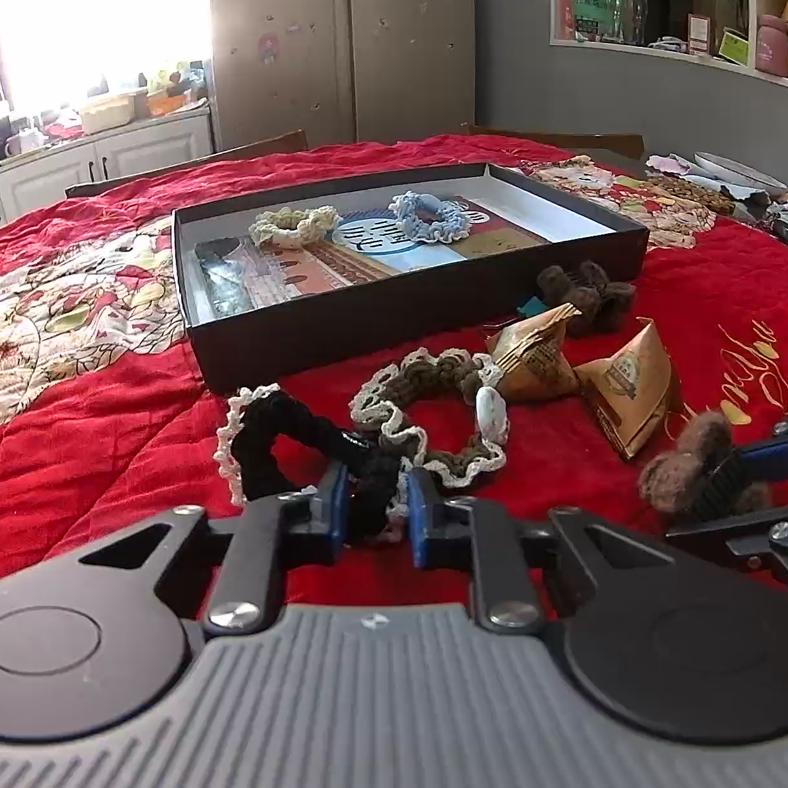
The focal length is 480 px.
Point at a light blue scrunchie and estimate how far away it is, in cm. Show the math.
Position in the image: (451, 227)
Endpoints: (394, 213), (469, 225)
Size in pixels = sqrt((469 - 394)^2 + (225 - 213)^2) = 76 px
True size ≈ 6.2 cm
Distance from the camera = focal length * true size / size in pixels = 480 * 6.2 / 76 = 39.2 cm
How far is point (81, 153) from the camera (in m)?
1.427
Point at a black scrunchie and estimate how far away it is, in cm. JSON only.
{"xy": [276, 415], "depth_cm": 16.2}
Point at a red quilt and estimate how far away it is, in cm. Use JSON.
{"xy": [115, 444], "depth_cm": 20.0}
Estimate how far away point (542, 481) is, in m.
0.175
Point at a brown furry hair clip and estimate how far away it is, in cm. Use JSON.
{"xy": [672, 479], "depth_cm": 13.9}
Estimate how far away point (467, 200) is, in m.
0.445
